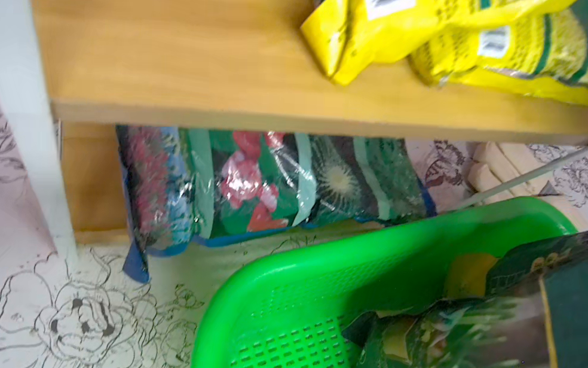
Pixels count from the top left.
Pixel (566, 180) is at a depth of 22.7 inches.
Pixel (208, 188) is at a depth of 9.3 inches.
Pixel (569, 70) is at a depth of 7.9 inches.
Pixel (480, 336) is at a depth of 8.8 inches.
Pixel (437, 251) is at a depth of 13.4 inches.
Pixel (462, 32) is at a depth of 6.7 inches.
